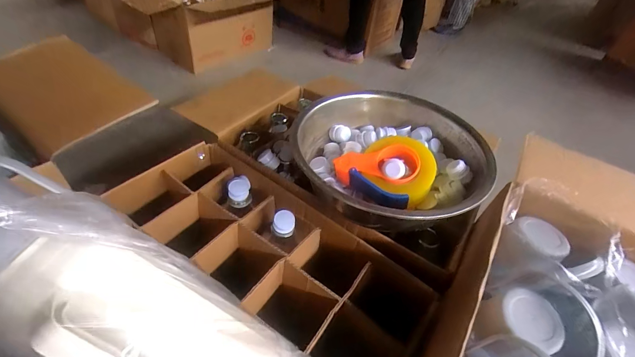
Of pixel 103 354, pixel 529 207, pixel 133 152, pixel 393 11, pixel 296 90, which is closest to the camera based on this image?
pixel 103 354

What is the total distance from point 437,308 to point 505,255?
16.7 cm

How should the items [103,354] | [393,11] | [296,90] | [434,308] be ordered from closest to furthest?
1. [103,354]
2. [434,308]
3. [296,90]
4. [393,11]

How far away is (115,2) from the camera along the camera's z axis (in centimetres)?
190.6

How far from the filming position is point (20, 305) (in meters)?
0.263

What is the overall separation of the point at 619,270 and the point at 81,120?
4.636 ft

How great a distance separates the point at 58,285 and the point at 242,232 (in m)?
0.360

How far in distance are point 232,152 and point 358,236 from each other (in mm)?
370

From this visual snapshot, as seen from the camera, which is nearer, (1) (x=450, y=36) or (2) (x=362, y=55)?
(2) (x=362, y=55)

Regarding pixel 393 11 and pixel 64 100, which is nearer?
pixel 64 100

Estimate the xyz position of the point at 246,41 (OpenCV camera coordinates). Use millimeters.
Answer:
(-419, -810, 1852)

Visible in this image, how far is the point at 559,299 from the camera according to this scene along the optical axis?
547 mm

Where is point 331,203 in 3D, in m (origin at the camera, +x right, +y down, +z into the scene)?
(0.025, 0.047, 0.589)

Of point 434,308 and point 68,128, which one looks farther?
point 68,128

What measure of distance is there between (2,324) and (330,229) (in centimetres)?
46.1

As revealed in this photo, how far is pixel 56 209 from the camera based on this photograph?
0.262 m

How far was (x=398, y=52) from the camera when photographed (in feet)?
6.823

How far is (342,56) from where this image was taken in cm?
208.2

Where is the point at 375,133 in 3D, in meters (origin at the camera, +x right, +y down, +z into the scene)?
(0.131, -0.104, 0.726)

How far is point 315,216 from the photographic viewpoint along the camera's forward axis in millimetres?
634

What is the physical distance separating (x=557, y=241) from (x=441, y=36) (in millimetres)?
2094

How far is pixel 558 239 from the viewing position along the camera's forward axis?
0.549 m

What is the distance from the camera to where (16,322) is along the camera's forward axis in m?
0.261
